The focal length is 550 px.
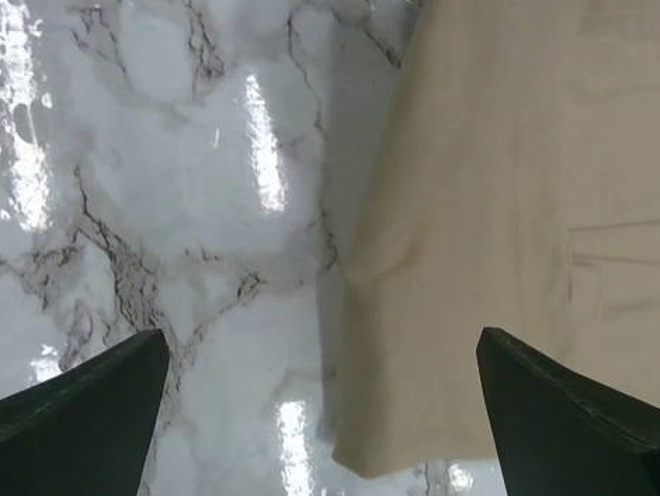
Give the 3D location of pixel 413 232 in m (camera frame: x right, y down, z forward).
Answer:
(0.035, -0.006, 0.229)

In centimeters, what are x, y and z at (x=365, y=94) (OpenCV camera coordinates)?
(1.6, -6.7, 24.4)

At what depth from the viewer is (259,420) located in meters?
0.225

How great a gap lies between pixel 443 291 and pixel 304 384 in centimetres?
7.1

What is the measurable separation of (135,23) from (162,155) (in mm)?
53

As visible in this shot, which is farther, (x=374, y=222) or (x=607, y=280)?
(x=607, y=280)

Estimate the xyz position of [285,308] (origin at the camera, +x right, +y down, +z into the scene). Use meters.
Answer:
(-0.018, 0.025, 0.230)

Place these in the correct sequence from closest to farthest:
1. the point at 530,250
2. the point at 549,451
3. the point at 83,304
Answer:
the point at 549,451 → the point at 83,304 → the point at 530,250

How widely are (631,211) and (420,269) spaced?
121 mm

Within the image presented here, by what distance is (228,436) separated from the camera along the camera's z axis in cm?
22.1

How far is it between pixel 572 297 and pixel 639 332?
0.046 metres

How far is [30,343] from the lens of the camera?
20.5cm

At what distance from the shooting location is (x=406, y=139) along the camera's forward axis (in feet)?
0.709

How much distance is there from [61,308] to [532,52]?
0.753 ft

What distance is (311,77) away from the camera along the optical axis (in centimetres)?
23.8

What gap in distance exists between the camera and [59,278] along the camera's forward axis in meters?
0.209

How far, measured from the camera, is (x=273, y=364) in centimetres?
22.7

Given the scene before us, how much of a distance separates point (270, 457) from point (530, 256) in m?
0.147

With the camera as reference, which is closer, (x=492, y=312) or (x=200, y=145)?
(x=200, y=145)

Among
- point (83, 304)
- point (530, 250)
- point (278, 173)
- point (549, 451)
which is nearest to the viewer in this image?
point (549, 451)

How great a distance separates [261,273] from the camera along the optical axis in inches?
8.99

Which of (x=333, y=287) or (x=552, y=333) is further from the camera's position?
(x=552, y=333)

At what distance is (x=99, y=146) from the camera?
0.216 m
